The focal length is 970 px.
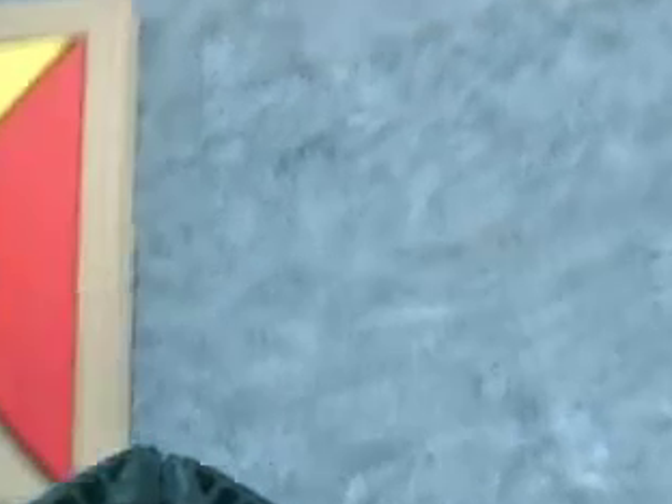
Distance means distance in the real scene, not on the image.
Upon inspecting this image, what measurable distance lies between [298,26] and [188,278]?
0.201 ft

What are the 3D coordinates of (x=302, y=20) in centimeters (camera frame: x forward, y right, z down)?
(21.9, -0.8, -5.1)

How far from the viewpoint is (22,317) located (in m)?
0.201

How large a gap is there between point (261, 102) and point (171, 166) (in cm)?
2.5

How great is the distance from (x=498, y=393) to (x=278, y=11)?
3.79 inches

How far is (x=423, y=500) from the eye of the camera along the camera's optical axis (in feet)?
0.635

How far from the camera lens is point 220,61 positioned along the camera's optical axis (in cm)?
21.9

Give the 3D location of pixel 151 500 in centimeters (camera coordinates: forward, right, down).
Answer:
(11.2, -2.2, 3.0)

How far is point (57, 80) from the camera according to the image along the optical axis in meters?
0.212

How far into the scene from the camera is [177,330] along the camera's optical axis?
207 millimetres

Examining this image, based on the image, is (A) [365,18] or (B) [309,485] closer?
(B) [309,485]

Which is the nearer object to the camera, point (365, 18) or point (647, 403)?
point (647, 403)

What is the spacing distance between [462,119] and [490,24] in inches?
0.85

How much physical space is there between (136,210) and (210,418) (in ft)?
0.163

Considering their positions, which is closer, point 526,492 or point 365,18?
point 526,492

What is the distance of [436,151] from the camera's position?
20.9cm

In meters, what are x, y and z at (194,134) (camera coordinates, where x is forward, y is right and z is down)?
(0.216, -0.031, -0.026)

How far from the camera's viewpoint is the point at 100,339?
199 millimetres

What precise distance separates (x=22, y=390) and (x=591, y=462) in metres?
0.115

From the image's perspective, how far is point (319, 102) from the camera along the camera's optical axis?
0.703 feet

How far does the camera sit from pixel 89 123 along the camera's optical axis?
8.26 inches
